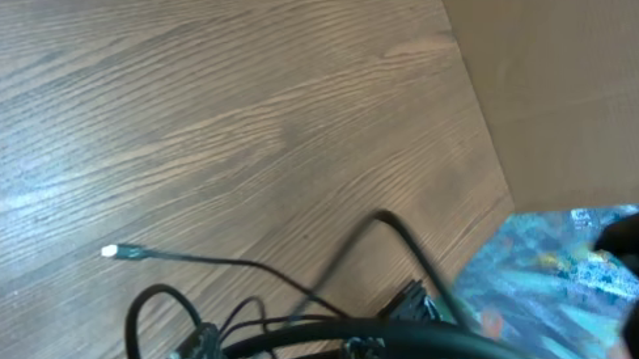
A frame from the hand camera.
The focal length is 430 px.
### How far from the camera would you say point (472, 45) is?
[a] 11.2 inches [b] 65.8 inches [c] 36.5 inches [d] 20.2 inches
[c]

### Is it point (228, 71) or point (5, 142) that's closer to the camera?
[a] point (5, 142) [b] point (228, 71)
[a]

### From where this photo was taken, how far away is point (400, 176)?
[a] 29.5 inches [b] 60.4 inches [c] 42.2 inches
[a]

### Point (75, 346) — depth?
[a] 4.1 inches [b] 15.3 inches [c] 7.9 inches
[b]

### Guess how far point (68, 219) is from the lens.
[a] 28.5 inches [b] 51.1 inches [c] 15.9 inches [d] 91.6 inches
[c]

### How much is the distance from point (75, 346) to point (472, 45)?
[a] 35.1 inches [b] 18.9 inches [c] 65.1 inches
[a]

### From this vantage point, how far off is point (100, 185)?
[a] 76.8 inches [b] 36.0 inches [c] 16.9 inches
[c]

